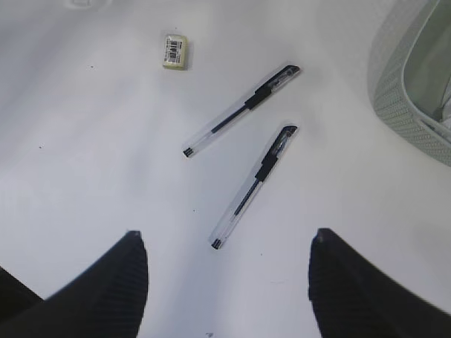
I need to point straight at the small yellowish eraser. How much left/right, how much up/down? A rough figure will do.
That's 5 cm left and 3 cm up.
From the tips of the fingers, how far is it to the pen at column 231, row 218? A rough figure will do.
I'd put it at 26 cm.
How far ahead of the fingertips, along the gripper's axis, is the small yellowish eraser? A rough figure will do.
It's 30 cm.
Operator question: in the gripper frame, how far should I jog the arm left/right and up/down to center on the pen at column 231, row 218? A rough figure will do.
You'd move 1 cm right and 13 cm down.
